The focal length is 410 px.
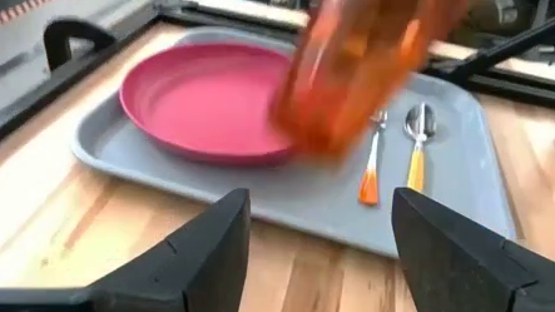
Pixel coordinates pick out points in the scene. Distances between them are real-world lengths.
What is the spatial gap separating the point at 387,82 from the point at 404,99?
366 millimetres

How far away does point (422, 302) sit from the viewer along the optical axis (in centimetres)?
8.9

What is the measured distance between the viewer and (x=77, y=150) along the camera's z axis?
1.293ft

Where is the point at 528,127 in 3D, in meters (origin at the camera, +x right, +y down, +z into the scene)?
(0.366, -0.042, 0.576)

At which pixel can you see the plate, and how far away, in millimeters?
(206, 102), 516 millimeters

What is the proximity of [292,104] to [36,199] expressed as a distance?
26.8cm

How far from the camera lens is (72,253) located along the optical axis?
33.6 cm

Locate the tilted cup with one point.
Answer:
[387, 21]

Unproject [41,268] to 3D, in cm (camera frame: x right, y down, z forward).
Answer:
(-18.3, 8.7, 32.3)

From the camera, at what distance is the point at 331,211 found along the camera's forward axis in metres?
0.403

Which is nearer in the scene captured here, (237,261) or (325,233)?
(237,261)

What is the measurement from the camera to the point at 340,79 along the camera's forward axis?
24.0cm

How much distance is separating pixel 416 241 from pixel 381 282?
0.917 ft

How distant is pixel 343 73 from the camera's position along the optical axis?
239 mm

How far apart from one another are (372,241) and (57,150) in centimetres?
32.8

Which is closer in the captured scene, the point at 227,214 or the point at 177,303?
the point at 177,303

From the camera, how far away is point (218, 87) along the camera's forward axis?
545 mm

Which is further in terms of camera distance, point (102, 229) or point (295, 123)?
point (102, 229)

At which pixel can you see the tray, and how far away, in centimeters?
(469,191), 44.6 centimeters

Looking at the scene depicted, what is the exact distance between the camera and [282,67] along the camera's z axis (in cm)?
57.7
